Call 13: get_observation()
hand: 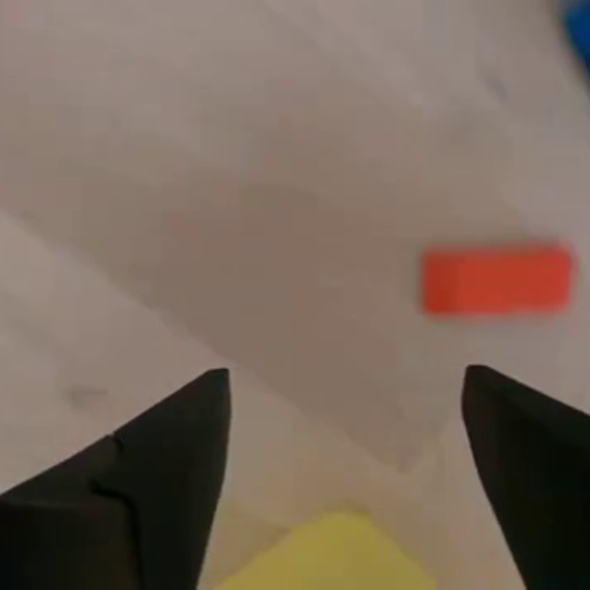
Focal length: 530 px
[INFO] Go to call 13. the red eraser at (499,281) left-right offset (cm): right by 5.6
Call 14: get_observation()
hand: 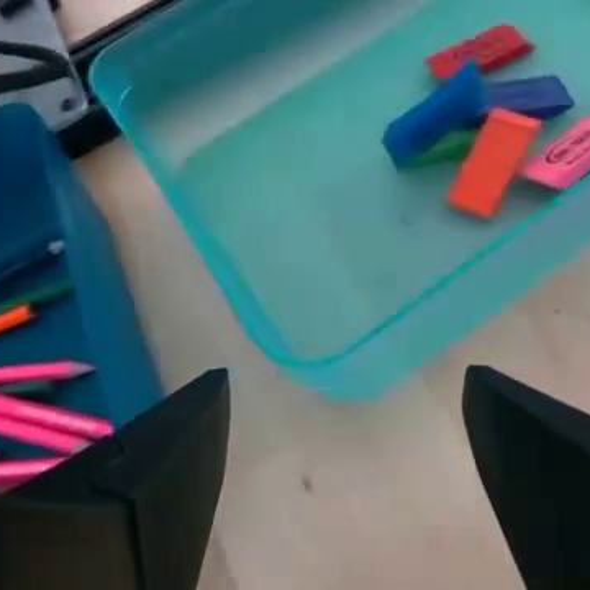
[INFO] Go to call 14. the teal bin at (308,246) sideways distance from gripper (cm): left by 0.4
